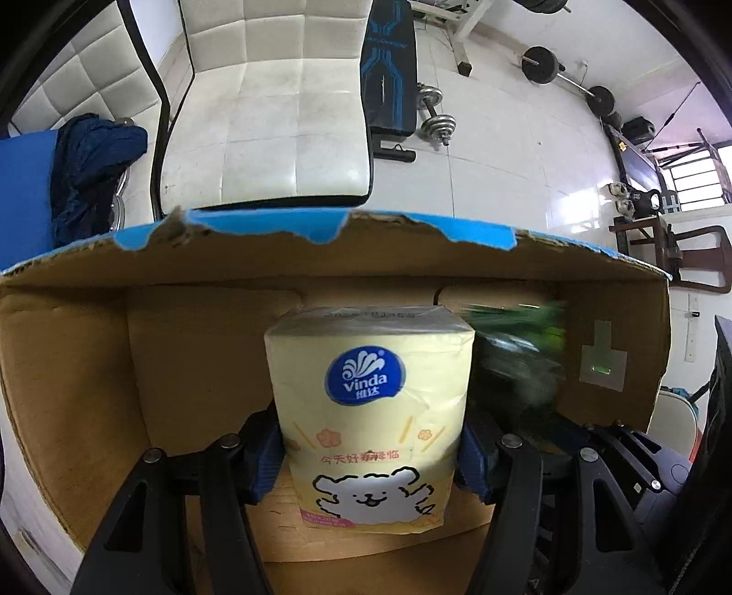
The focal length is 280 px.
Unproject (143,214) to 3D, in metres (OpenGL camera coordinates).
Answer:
(-0.424, 0.182, -0.391)

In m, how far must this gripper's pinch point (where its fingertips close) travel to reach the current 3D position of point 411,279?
0.068

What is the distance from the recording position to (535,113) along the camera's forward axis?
42.29 inches

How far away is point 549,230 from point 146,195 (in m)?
1.471

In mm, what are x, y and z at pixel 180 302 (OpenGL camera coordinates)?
(-107, 4, -138)

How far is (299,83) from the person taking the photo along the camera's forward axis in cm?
43.6

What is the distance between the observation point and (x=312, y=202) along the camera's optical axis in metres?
0.481

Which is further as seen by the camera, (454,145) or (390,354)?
(454,145)

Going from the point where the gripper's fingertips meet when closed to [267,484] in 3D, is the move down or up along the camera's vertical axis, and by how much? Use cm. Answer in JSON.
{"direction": "down", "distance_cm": 2.0}

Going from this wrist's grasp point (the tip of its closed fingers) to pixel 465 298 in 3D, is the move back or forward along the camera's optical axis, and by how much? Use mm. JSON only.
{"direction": "forward", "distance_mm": 37}

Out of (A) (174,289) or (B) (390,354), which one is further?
(A) (174,289)

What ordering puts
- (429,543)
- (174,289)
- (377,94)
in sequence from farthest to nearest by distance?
(377,94) → (429,543) → (174,289)

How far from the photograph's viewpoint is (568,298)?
0.177m

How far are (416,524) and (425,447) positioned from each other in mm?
44

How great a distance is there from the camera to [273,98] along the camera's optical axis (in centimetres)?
42.9

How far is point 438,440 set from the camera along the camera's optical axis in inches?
3.25

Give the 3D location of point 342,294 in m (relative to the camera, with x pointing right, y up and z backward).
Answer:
(-0.013, 0.009, -0.155)

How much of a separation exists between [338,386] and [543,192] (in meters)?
1.446

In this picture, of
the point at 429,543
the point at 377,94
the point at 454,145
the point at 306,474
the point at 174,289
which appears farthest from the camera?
the point at 454,145

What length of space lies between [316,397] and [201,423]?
0.117m

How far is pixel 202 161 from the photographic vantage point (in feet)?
1.350

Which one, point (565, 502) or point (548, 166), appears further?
point (548, 166)

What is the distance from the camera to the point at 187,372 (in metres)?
0.141

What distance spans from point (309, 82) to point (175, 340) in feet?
1.911

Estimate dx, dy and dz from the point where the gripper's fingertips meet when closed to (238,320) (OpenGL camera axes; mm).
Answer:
(-71, 29, -16)

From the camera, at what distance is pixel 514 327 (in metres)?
0.133

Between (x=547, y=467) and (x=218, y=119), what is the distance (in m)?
0.652
